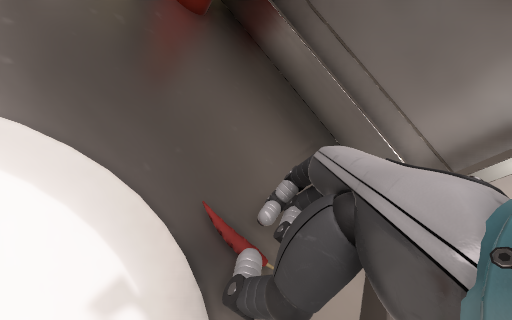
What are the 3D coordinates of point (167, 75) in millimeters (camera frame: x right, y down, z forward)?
(-92, -88, 227)

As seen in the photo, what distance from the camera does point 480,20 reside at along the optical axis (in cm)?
30.0

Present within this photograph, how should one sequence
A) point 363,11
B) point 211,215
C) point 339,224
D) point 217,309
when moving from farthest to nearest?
point 363,11, point 211,215, point 217,309, point 339,224

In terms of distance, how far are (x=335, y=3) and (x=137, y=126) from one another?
1.275 ft

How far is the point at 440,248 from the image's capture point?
49mm

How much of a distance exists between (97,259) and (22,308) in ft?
0.088

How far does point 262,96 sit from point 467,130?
1.077ft

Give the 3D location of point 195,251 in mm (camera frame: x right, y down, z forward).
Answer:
(-41, 62, 149)

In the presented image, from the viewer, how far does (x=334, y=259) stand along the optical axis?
7.7 centimetres

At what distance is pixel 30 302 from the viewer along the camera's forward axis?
0.088 metres

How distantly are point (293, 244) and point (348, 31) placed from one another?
415 millimetres

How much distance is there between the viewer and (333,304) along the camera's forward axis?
20.1cm

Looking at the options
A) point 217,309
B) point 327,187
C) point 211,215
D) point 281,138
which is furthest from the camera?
point 281,138

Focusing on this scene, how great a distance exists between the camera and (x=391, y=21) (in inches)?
13.63

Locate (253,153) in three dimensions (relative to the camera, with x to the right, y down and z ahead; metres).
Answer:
(-0.003, -0.007, 0.247)

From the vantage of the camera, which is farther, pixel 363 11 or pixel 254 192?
pixel 363 11

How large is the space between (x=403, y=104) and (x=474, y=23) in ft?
0.422

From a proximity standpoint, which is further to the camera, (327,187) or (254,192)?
(254,192)

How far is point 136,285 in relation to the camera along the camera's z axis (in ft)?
0.349

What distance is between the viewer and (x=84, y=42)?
18.4cm

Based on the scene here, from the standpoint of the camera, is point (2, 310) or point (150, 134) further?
point (150, 134)

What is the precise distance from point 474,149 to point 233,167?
1.297 ft

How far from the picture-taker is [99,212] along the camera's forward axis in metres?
0.111
